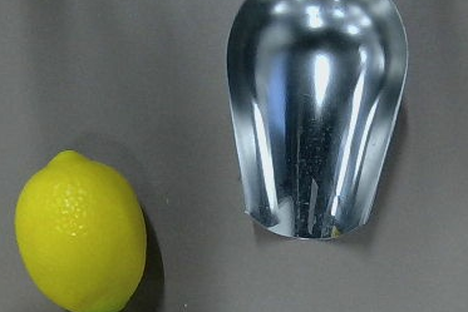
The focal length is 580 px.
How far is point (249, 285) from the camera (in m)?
0.355
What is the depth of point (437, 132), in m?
0.350
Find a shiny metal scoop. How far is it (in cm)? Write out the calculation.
Pixel: (316, 53)
Opposite edges: (230, 86), (403, 86)
Apparent span = 403 - 230 = 173 px
Real span ≈ 9.5 cm
Depth = focal length * real span / apparent span = 580 * 9.5 / 173 = 31.8 cm
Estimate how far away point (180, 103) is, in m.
0.355
